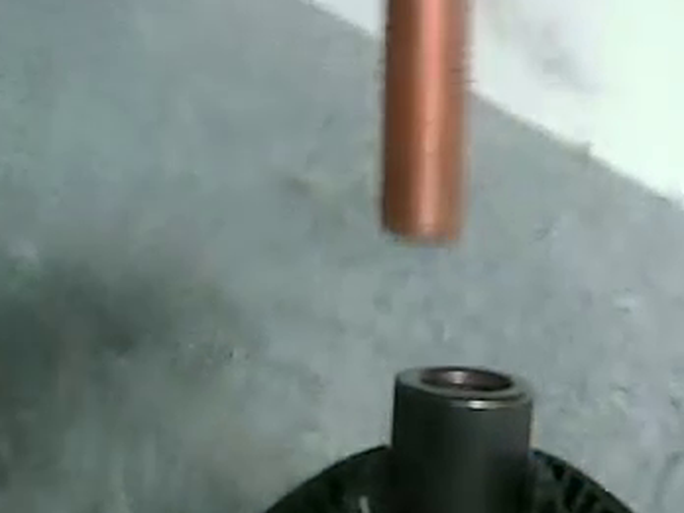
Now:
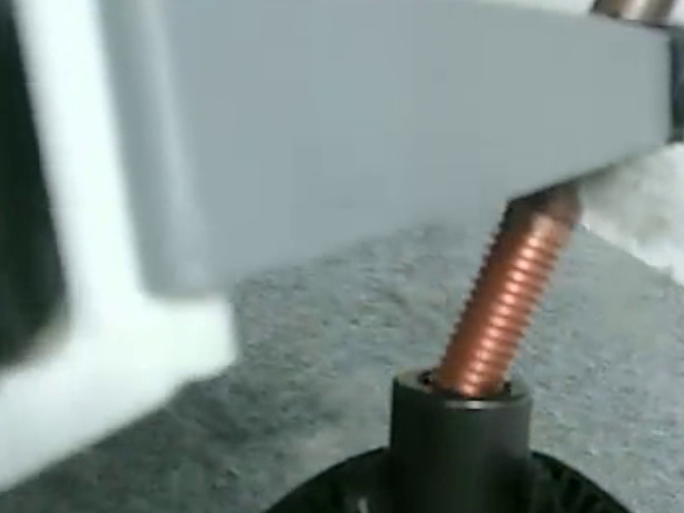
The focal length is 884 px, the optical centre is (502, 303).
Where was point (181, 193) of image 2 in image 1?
moved
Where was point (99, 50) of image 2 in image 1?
out of view
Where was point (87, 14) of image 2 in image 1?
out of view
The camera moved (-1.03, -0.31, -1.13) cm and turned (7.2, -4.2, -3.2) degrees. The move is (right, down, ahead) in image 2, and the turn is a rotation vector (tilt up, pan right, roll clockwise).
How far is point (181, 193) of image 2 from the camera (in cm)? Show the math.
In image 1: it moved, so can't triangulate
Estimated depth ≈ 6.6 cm
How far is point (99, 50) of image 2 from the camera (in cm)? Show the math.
In image 1: out of view, so can't triangulate
Estimated depth ≈ 6.4 cm
